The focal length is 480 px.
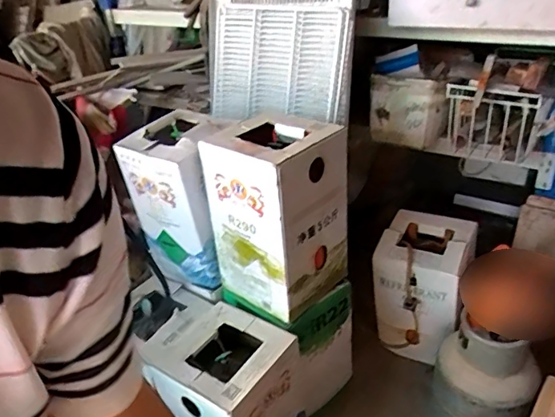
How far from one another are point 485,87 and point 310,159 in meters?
0.57

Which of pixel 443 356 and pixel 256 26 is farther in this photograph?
pixel 256 26

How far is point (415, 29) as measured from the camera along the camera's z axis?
1.40m

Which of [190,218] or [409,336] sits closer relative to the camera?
[190,218]

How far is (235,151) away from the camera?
1038mm

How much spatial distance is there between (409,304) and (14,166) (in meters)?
1.38

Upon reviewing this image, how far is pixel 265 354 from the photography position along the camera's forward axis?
3.644 ft

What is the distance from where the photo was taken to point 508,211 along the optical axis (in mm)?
1872

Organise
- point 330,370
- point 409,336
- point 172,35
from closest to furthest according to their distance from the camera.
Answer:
1. point 330,370
2. point 409,336
3. point 172,35

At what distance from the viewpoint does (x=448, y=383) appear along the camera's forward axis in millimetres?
1198

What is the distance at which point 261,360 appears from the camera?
109.3 cm

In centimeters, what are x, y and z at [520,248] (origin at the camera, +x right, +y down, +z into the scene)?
(84.5, 14.1, 167.9)

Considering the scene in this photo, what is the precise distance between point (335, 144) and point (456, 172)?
1.03 m

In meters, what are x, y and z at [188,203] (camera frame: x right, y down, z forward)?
(-0.214, -0.013, 1.169)

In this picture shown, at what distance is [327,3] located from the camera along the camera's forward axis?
1.34 metres

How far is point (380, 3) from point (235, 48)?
1.489 ft

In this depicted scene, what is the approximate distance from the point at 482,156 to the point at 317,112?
1.824 feet

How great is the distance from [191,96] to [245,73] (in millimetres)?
541

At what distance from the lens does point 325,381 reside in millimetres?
1341

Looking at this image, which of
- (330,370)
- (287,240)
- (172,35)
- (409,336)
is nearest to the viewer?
(287,240)

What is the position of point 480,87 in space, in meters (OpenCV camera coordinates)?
(0.561, -0.335, 1.336)

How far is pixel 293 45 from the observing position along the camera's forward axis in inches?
55.01

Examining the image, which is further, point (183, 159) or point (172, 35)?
point (172, 35)
